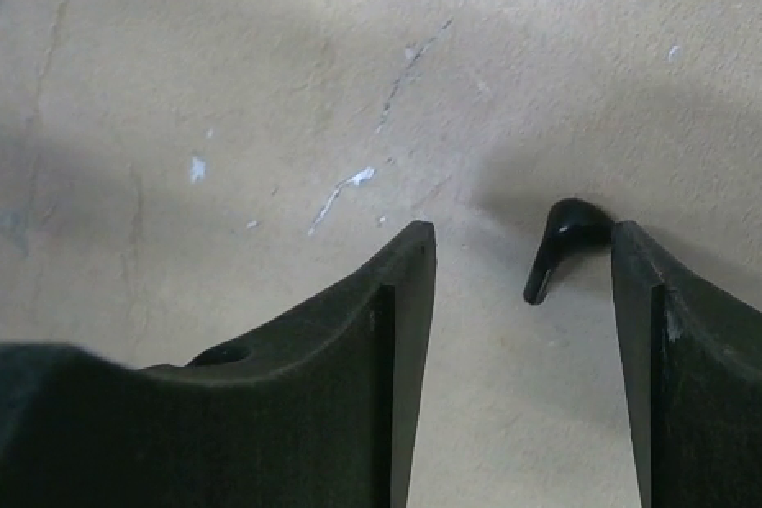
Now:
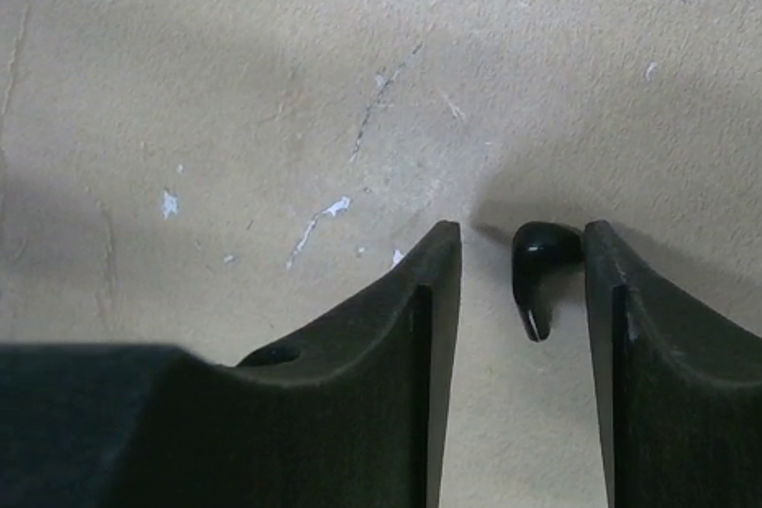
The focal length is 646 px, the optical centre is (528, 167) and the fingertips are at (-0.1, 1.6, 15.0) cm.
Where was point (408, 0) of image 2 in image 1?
out of view
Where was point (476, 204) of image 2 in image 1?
[496, 177]
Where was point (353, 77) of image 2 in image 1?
[383, 50]
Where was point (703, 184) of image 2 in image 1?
[719, 165]
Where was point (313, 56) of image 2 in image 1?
[346, 28]
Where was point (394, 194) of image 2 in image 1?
[417, 165]
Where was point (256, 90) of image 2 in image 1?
[288, 60]
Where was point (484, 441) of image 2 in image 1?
[491, 413]
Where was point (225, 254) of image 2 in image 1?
[249, 220]
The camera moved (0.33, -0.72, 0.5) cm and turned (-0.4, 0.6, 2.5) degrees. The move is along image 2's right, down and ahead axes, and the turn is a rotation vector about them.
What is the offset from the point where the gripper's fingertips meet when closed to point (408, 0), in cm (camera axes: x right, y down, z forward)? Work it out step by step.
Match in image 1: out of view, so can't triangulate
Estimated depth ~ 14.7 cm
Right of the camera = (x - centre x) * depth / focal length = (408 - 528) * 14.7 / 646 = -2.7 cm
Down from the camera = (y - centre y) * depth / focal length = (0 - 167) * 14.7 / 646 = -3.8 cm
From the fingertips = (right, down, depth) - fingertips = (-2.7, -3.8, 14.7) - (-0.1, 1.6, 15.0) = (-2.6, -5.4, -0.3) cm
Would the fingertips close on that exact spot? no
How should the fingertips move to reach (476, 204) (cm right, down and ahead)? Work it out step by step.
Match in image 1: (496, 177)
Lens distortion: small
Corrected for the turn = (496, 177) rotated by (0.4, -0.6, -2.5) degrees = (490, 174)
Parallax in y = 174 - 204 = -30 px
Pixels from centre = 174 - 167 = 7 px
Depth = (focal length * move down - pixels from centre * move ahead) / parallax = (646 * (-0.72) - 7 * 0.5) / (-30) = (-465.12 - 3.5) / (-30) = -468.62 / (-30) = 15.6 cm
Right of the camera = (x - centre x) * depth / focal length = (476 - 528) * 15.6 / 646 = -1.3 cm
Down from the camera = (y - centre y) * depth / focal length = (204 - 167) * 15.6 / 646 = 0.9 cm
From the fingertips = (right, down, depth) - fingertips = (-1.3, 0.9, 15.6) - (-0.1, 1.6, 15.0) = (-1.2, -0.7, 0.6) cm
Would the fingertips close on that exact spot? maybe
